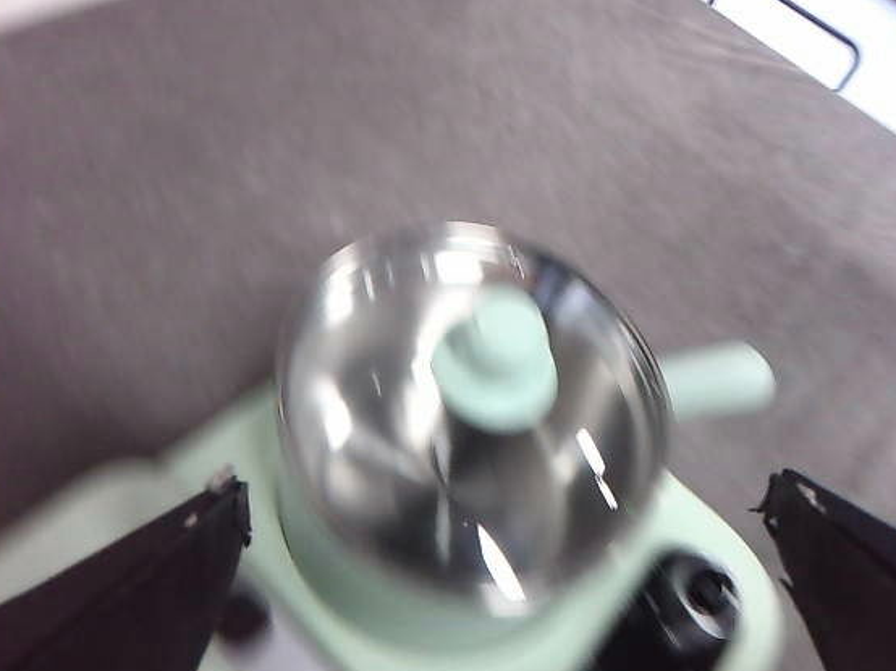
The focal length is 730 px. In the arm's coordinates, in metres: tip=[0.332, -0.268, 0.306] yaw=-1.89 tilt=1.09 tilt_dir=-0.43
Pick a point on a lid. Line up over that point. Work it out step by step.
Lid: pixel (484, 401)
Going straight down, the gripper lands: below the image
Offset right in the image ≈ 0.012 m
Offset up in the image ≈ 0.095 m
Image right, in the arm's axes = (cos(yaw), sin(yaw)) = (cos(-1.89), sin(-1.89)) = (-0.314, -0.949)
Image up, in the arm's axes = (-sin(yaw), cos(yaw)) = (0.949, -0.314)
Move = offset right × image right + offset up × image up = 0.012 × (-0.314, -0.949) + 0.095 × (0.949, -0.314) = (0.086, -0.041) m
Target = tip + move = (0.332, -0.268) + (0.086, -0.041) = (0.418, -0.309) m
Distance to move = √(0.086² + (-0.041)²) = 0.095 m
Lined up before the move (within 0.02 m)? 0.095 ≥ 0.02, so no
